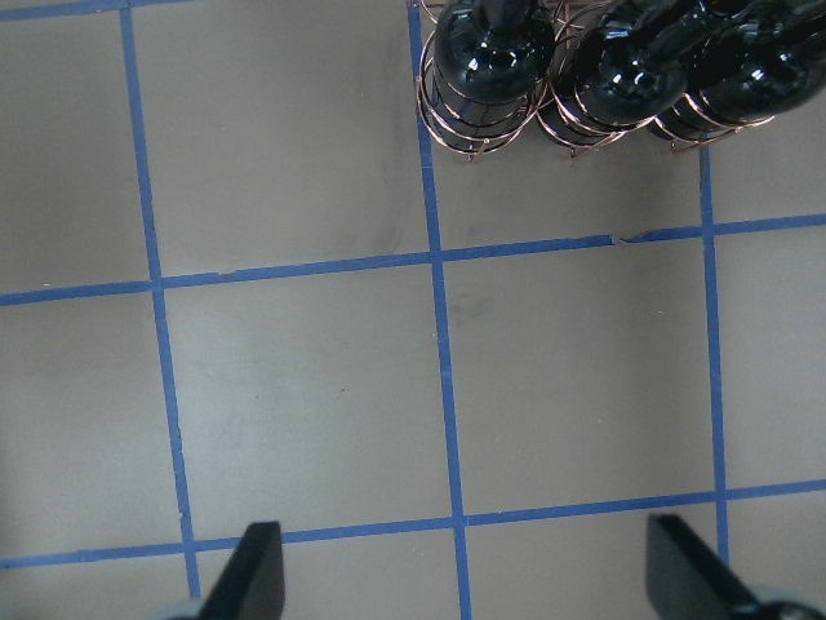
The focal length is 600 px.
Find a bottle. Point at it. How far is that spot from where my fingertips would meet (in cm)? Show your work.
Where the fingertips would meet: at (461, 530), depth ≈ 16.0 cm
Bottle: at (492, 44), depth ≈ 32.7 cm
Ahead = object depth - fingertip depth = 32.7 - 16.0 = 16.7 cm
Right of the fingertips ≈ 2.8 cm
Down from the fingertips ≈ -20.3 cm
Distance = √(ahead² + right² + down²) = √(16.7² + 2.8² + (-20.3)²) = 26.4 cm
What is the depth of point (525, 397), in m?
0.531
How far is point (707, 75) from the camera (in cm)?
38.4
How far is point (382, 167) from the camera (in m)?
0.513
